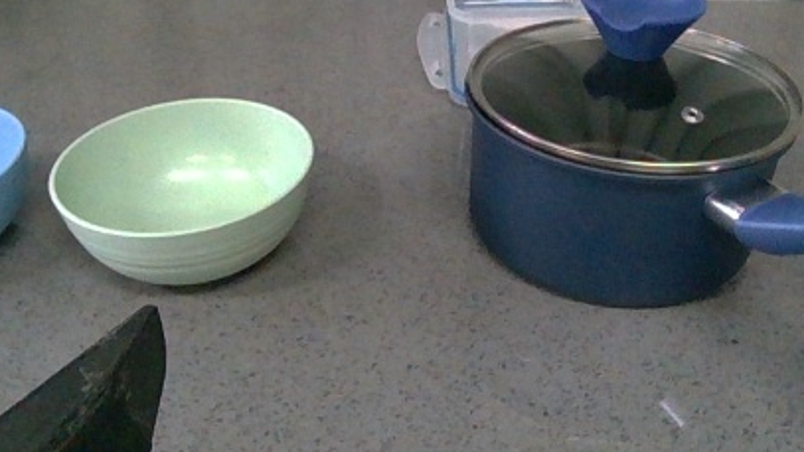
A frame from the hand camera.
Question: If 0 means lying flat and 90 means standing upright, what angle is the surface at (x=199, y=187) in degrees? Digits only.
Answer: 35

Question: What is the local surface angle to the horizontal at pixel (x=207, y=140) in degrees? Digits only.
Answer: 64

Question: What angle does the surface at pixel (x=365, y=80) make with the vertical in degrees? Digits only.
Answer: 90

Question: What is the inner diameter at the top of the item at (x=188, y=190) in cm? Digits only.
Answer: 13.0

